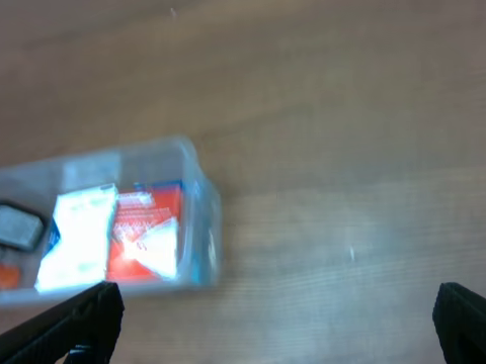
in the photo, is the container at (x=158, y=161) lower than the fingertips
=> No
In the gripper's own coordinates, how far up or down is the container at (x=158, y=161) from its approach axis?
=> 0.051 meters down
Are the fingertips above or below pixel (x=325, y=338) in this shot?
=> Above
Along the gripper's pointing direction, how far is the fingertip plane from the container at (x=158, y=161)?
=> Around 0.242 meters
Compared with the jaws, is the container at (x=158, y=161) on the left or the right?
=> Left
